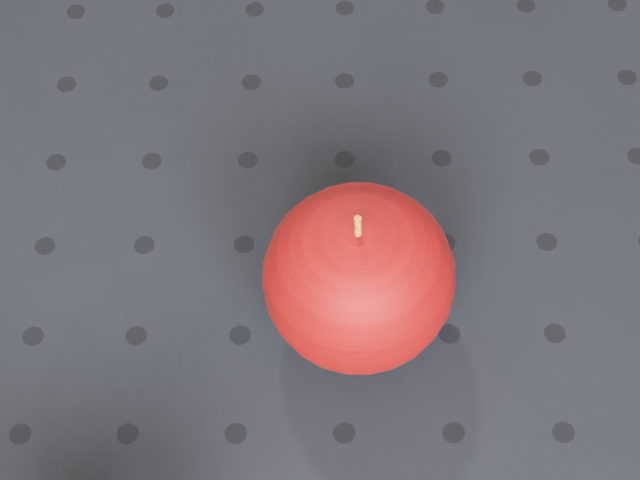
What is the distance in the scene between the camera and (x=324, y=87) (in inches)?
21.50

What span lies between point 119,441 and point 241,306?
0.226 feet

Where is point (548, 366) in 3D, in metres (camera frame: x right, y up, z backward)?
(0.084, -0.047, -0.480)

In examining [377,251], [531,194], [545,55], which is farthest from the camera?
[545,55]

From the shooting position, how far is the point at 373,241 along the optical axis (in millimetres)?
436

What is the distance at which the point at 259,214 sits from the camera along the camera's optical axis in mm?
516

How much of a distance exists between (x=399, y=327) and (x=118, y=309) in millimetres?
120

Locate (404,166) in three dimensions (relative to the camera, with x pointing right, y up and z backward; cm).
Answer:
(3.4, 3.0, -52.5)

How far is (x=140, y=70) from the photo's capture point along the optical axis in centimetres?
55.4

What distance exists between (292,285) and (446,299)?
5.4 cm

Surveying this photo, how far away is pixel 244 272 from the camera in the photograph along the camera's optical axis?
504 millimetres

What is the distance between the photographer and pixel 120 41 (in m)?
0.562

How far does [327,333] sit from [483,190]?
11.4 centimetres

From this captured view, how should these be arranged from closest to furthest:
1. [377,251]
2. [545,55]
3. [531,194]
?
[377,251] < [531,194] < [545,55]

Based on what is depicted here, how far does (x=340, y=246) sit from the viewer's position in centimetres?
43.6

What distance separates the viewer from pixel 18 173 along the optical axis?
530mm

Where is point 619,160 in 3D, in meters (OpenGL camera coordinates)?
(0.121, 0.032, -0.523)

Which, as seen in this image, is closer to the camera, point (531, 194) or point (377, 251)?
point (377, 251)

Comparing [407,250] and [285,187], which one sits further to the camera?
[285,187]

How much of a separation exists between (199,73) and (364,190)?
0.132 metres

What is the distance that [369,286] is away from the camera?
1.416 feet

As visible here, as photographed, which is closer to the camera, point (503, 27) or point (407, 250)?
point (407, 250)
